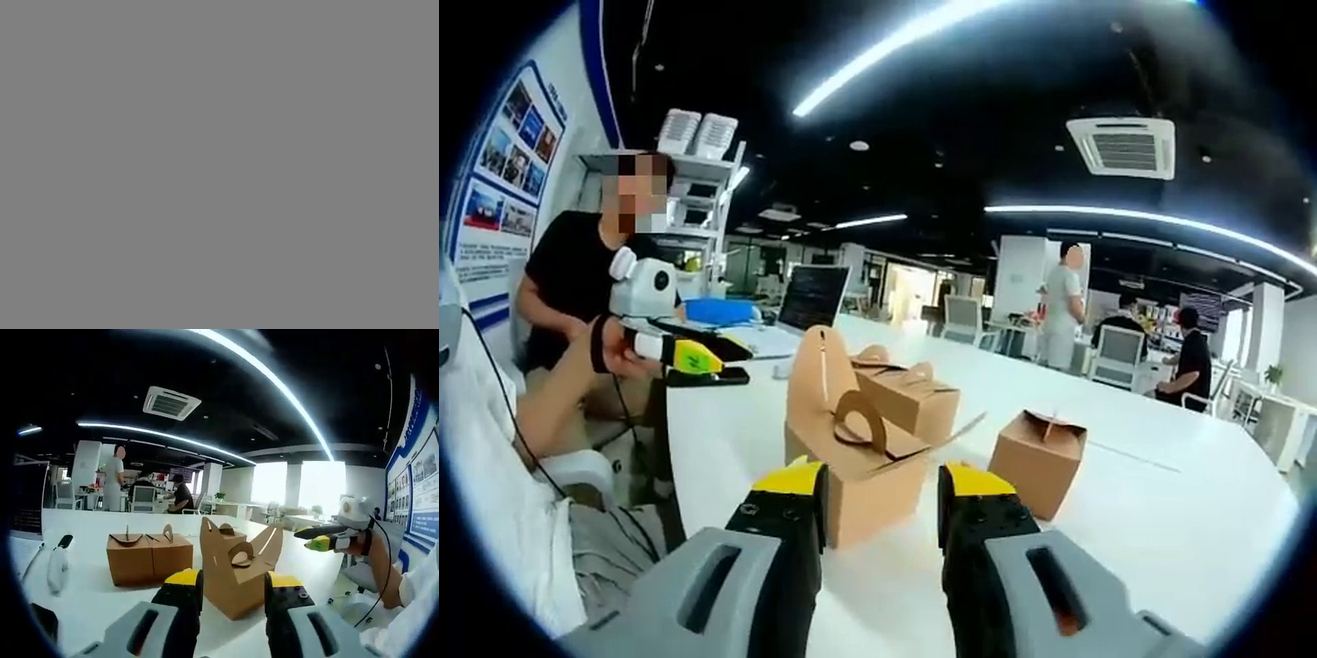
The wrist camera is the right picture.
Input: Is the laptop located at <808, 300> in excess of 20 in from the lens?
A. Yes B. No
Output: A
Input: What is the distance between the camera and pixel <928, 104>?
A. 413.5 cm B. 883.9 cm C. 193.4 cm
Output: C
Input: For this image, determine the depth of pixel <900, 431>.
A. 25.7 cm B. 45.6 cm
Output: A
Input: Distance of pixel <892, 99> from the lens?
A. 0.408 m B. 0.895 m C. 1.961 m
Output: C
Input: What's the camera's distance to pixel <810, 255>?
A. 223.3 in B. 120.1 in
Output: A
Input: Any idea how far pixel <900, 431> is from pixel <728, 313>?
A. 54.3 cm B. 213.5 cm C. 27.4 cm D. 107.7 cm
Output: D
